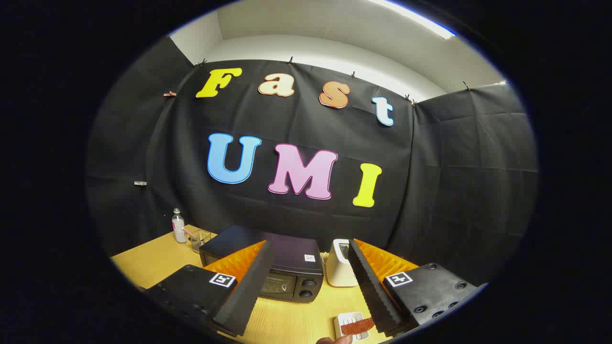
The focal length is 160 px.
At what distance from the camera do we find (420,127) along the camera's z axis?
100.3 centimetres

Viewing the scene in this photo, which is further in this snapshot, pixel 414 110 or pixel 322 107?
pixel 414 110

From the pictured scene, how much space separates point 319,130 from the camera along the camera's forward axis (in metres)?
0.877

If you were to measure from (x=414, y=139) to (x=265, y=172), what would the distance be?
1146 millimetres

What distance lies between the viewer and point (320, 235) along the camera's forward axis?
867 mm

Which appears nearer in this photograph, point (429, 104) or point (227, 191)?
point (227, 191)

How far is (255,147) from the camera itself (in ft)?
2.649

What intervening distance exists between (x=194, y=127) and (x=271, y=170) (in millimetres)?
599

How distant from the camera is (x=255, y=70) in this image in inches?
31.07

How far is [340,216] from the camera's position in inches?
35.19

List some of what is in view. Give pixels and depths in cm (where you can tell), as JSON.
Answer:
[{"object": "table", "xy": [143, 267]}, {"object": "oven", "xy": [282, 270], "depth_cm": 29.8}, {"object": "clear cup", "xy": [200, 239]}, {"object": "clear bottle", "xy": [178, 227]}, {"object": "white toaster", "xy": [340, 263], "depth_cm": 42.8}, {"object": "small white plate", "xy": [347, 321]}]

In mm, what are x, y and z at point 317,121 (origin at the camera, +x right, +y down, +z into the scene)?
(42, -392, 877)

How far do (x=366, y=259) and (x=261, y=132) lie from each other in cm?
86.6

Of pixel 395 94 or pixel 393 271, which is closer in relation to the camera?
pixel 393 271

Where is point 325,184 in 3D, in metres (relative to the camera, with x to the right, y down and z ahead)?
(0.085, 0.041, 0.880)

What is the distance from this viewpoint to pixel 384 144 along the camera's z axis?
0.970 m

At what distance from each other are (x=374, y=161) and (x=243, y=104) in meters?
0.917

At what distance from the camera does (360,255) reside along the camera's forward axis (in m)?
0.105
